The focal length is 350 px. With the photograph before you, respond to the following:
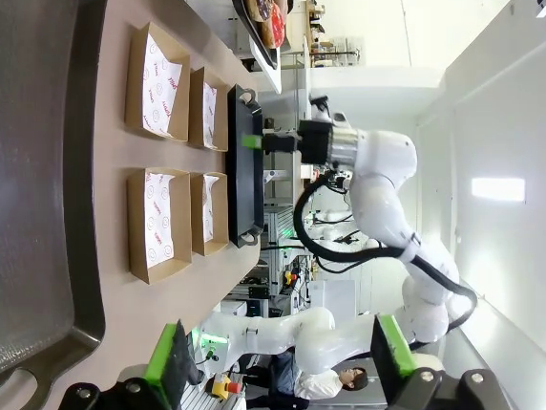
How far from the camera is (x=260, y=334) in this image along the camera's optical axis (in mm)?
958

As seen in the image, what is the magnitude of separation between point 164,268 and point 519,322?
9.318 ft

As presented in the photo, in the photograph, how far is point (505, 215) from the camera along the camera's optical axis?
253.5 centimetres

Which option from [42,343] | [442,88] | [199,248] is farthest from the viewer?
[442,88]

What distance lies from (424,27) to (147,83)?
418.9cm

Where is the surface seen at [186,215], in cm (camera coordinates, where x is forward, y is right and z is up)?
(52.4, -13.4, -1.6)

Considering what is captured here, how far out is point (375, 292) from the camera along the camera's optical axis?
12.770ft

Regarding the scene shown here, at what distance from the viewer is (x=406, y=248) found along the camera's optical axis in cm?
60.4

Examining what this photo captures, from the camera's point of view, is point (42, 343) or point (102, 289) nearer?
point (42, 343)

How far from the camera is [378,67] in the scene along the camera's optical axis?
13.125 feet

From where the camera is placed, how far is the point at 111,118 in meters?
0.363

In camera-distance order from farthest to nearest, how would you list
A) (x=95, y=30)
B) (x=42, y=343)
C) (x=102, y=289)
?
1. (x=102, y=289)
2. (x=95, y=30)
3. (x=42, y=343)

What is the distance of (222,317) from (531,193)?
2431 millimetres

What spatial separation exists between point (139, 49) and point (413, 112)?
465.0 cm

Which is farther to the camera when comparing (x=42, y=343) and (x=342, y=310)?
(x=342, y=310)

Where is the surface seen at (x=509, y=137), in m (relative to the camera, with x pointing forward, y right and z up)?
(2.425, 2.005, 0.588)

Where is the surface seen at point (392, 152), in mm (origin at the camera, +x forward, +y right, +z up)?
(632, 229, 101)

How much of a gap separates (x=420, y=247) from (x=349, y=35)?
406.4 centimetres

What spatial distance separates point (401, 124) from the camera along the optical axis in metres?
4.718

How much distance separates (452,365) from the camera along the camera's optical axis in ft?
11.169

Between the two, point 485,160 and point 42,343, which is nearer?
point 42,343

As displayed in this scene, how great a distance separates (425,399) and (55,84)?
1.156 feet

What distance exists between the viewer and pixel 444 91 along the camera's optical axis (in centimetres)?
378.9
